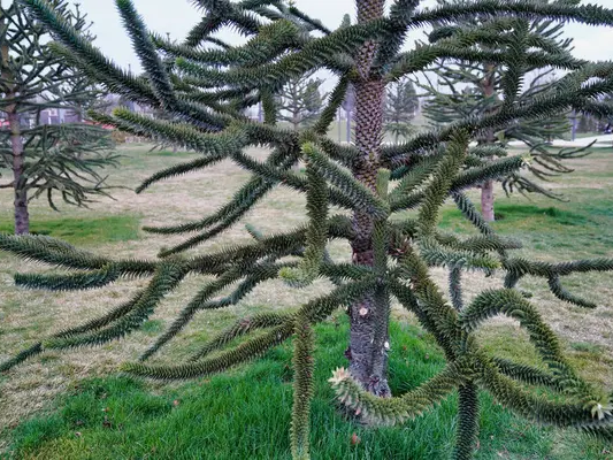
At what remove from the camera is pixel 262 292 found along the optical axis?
312 inches

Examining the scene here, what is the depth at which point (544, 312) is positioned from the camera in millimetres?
7112

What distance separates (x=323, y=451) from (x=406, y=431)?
0.63 metres

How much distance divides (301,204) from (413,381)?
12.7 metres

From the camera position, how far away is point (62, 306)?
732 cm

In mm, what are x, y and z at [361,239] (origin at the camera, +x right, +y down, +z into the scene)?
(346, 61, 2949)

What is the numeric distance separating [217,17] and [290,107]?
23384 mm

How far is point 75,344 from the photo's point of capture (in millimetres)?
2160

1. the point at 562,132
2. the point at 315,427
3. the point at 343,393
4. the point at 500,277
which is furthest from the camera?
the point at 562,132

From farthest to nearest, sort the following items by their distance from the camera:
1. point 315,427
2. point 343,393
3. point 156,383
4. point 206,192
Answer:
point 206,192, point 156,383, point 315,427, point 343,393

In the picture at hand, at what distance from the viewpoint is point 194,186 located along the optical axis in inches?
846

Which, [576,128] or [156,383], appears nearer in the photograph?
[156,383]

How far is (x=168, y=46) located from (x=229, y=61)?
692mm

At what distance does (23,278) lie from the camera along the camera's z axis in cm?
219

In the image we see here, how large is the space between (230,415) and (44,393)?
8.00 feet

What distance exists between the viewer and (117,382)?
4781mm

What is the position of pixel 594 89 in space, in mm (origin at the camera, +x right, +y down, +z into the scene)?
(1315, -644, 2129)

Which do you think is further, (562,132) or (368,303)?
(562,132)

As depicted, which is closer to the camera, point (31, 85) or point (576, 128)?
point (31, 85)

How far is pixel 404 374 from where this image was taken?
4307mm

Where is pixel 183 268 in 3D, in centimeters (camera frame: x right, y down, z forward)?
(-64, 20, 247)

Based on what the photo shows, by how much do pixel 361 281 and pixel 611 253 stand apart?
9.54 m

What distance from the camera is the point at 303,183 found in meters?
2.54
